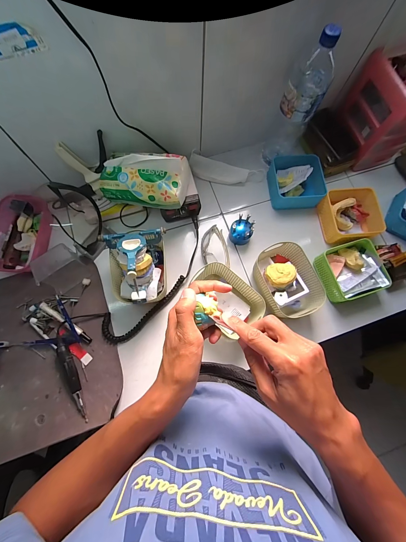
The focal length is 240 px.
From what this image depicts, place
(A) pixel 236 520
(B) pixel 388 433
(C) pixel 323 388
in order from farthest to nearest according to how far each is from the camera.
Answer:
(B) pixel 388 433 → (C) pixel 323 388 → (A) pixel 236 520

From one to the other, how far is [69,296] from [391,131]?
0.890 m

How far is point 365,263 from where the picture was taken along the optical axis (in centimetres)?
59.3

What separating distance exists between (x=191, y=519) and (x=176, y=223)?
0.567 m

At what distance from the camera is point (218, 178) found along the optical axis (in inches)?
27.44

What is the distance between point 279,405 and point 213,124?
72.7cm

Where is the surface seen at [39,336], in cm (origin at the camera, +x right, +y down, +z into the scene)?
(-38.1, 15.3, 56.1)

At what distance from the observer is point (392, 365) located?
1032mm

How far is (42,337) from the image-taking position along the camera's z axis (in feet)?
1.838

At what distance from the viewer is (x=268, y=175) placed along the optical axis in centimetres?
68.9

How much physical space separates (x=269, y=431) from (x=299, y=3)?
824 millimetres

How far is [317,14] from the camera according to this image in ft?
1.675

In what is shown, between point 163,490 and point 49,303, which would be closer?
point 163,490

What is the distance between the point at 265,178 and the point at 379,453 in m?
1.629

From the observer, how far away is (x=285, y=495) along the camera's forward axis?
0.235 m

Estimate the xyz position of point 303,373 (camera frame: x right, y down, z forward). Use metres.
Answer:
(0.096, 0.098, 0.230)

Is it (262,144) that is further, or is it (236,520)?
(262,144)

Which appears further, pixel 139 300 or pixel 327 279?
pixel 327 279

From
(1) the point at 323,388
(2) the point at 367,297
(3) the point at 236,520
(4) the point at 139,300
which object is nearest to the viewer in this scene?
(3) the point at 236,520

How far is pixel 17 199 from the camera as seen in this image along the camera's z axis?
1.984 ft

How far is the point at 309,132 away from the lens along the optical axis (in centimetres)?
69.2

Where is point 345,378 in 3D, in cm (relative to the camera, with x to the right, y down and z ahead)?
(78.2, 59.1, 131.9)

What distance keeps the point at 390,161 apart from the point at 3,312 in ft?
3.789
